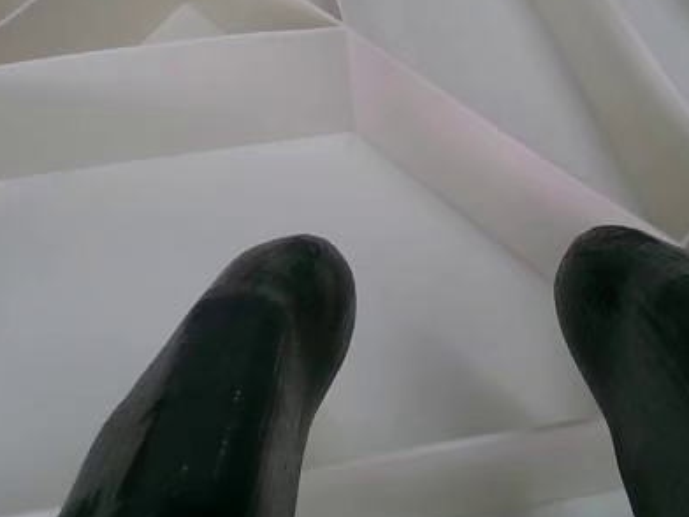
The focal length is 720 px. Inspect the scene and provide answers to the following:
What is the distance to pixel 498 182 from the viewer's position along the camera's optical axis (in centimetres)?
14.6

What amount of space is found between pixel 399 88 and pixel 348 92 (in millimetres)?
15

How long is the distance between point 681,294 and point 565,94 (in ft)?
0.36

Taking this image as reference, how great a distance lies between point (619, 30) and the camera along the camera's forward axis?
16.1cm

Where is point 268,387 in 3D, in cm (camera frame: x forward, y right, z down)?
(6.7, -0.7, 1.2)

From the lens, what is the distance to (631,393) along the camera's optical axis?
0.08 meters

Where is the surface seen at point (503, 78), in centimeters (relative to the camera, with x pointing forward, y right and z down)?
(17.6, 4.0, -4.6)

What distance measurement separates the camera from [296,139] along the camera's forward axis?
17.5cm

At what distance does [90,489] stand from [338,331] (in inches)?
1.60

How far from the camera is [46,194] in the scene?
16.6 centimetres

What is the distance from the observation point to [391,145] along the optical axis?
6.41 inches

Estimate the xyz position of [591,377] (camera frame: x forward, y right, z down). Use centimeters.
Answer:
(9.2, 3.2, 1.5)

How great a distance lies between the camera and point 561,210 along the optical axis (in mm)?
142

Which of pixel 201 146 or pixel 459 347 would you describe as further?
pixel 201 146

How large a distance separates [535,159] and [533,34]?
5.6cm

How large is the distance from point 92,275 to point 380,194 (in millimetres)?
62

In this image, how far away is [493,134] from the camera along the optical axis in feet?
0.48

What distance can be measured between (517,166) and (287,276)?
0.08 metres

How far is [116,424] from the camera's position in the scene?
0.220ft

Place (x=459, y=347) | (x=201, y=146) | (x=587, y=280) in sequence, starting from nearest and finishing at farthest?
(x=587, y=280), (x=459, y=347), (x=201, y=146)

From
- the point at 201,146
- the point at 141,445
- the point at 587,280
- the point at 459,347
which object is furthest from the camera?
the point at 201,146
